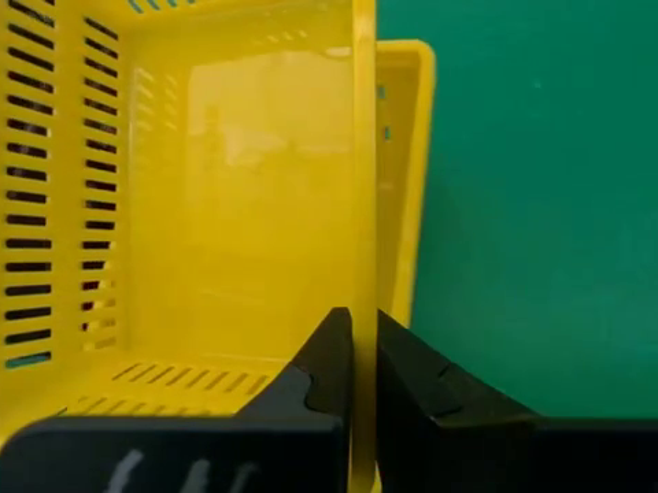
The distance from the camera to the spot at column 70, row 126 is 0.14 metres.
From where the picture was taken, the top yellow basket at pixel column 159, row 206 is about 0.16 metres away.
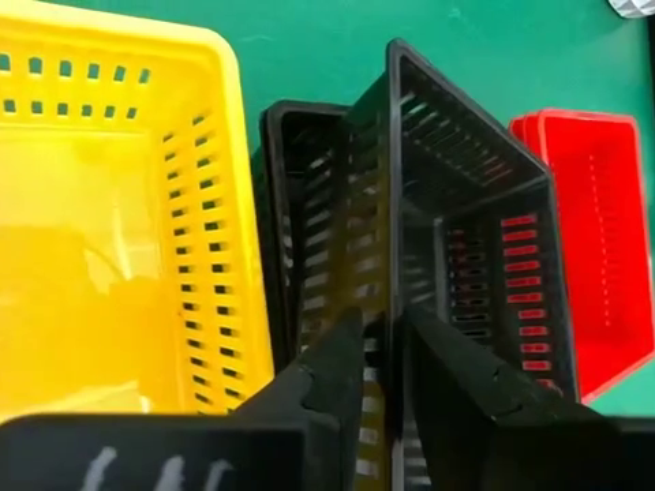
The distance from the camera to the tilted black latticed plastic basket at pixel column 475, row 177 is 0.18 metres.
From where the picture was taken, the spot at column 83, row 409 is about 0.15 metres away.
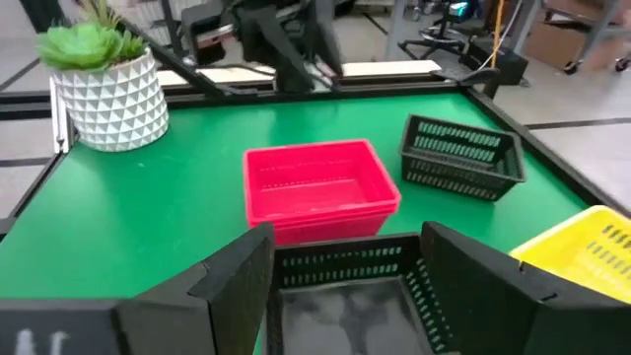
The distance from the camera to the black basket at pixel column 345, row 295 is 0.31 metres.
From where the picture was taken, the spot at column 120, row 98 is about 0.43 metres away.
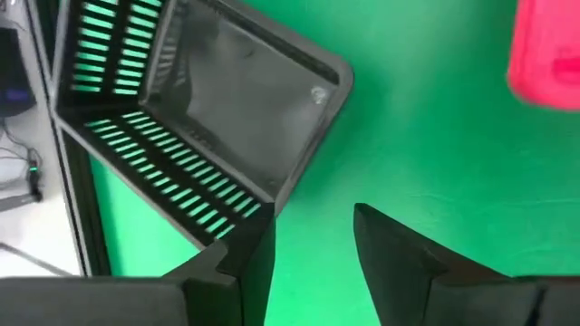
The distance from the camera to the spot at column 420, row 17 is 0.13 metres.
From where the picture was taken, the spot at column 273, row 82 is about 0.16 metres away.
